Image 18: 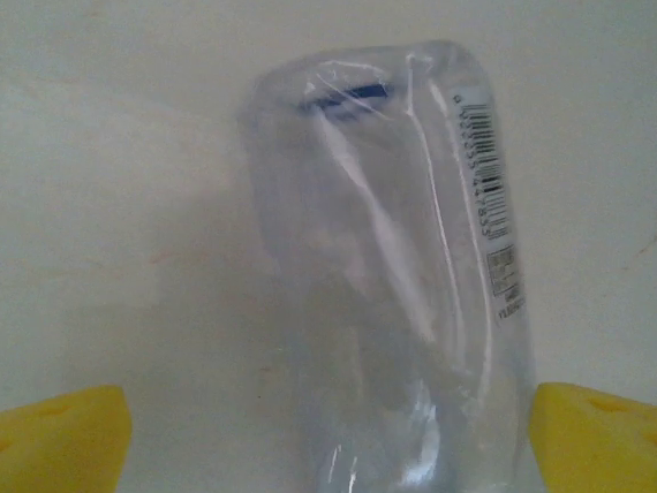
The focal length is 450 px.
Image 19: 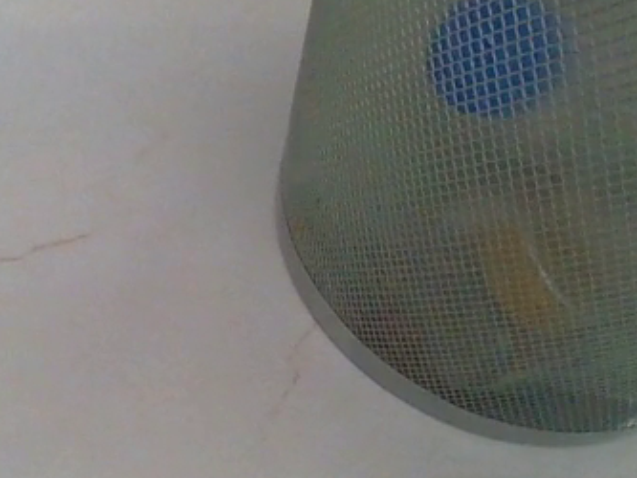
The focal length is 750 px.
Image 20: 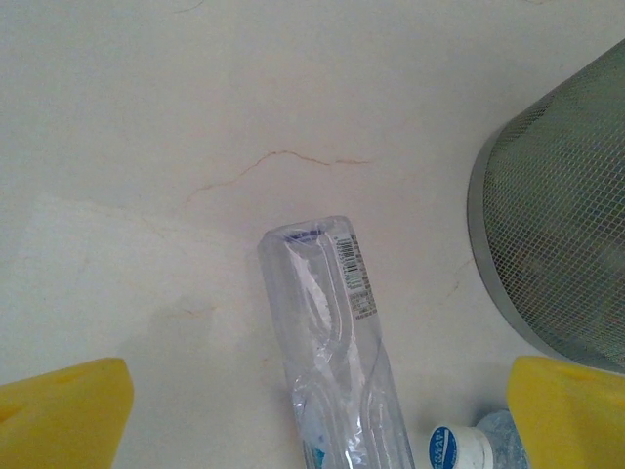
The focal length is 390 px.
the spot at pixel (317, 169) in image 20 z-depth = 257 millimetres
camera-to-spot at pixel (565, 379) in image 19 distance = 257 millimetres
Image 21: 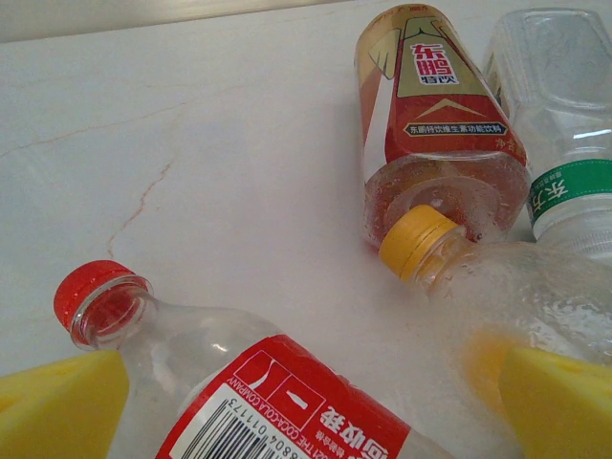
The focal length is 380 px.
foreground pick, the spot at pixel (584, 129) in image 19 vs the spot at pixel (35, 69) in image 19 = the spot at pixel (584, 129) in image 19
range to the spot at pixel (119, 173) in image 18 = 116 millimetres
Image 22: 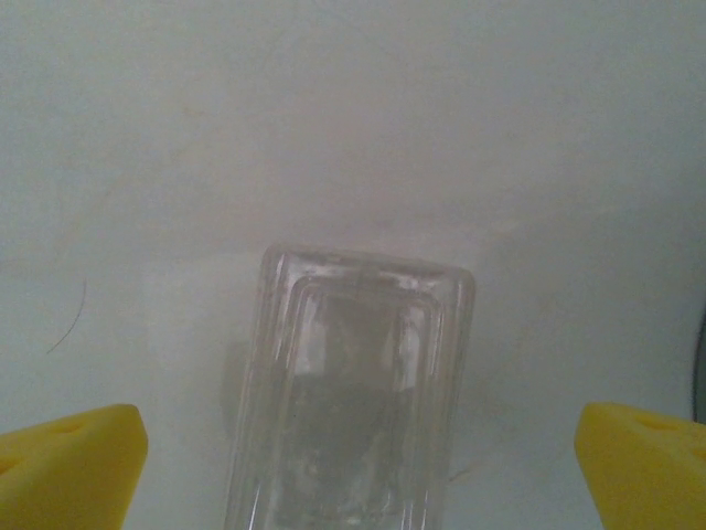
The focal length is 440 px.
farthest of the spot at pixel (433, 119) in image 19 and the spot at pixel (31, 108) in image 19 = the spot at pixel (31, 108) in image 19
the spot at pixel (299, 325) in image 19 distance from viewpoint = 316 millimetres
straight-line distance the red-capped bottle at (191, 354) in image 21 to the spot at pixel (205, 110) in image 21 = 192 millimetres
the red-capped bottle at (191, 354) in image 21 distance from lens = 147 millimetres
